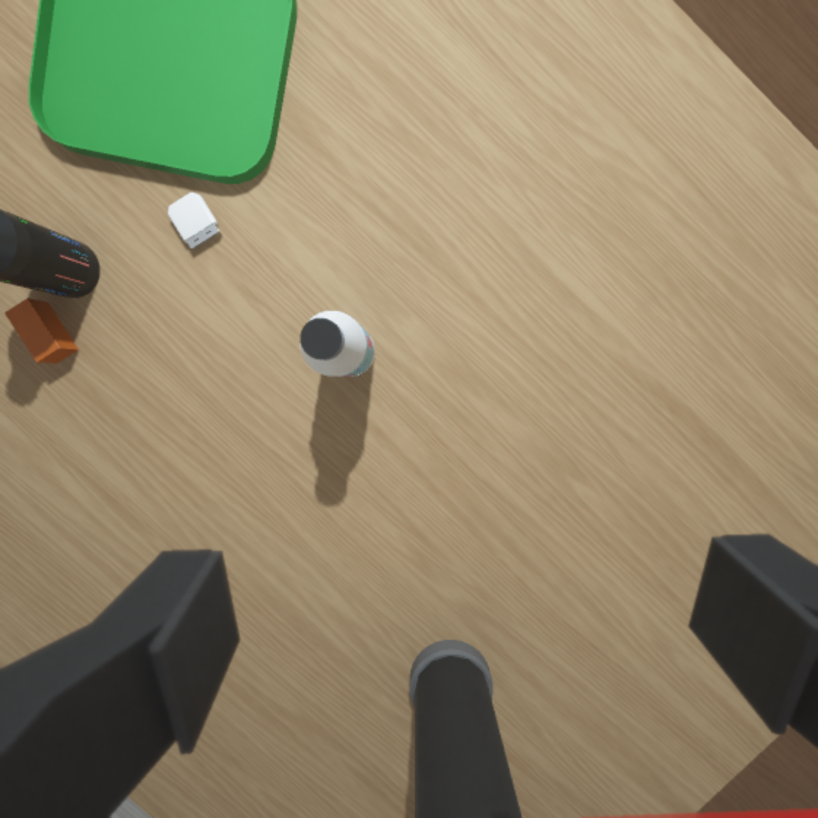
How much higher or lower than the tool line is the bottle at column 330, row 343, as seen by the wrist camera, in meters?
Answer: up: 0.008 metres
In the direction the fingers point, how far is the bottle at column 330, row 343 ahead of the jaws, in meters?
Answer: 0.231 metres
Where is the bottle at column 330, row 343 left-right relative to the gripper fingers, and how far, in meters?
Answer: left: 0.064 metres
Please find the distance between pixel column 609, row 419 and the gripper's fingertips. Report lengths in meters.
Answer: 0.414 metres
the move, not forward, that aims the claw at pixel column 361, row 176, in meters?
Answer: left: 0.053 metres, then up: 0.146 metres
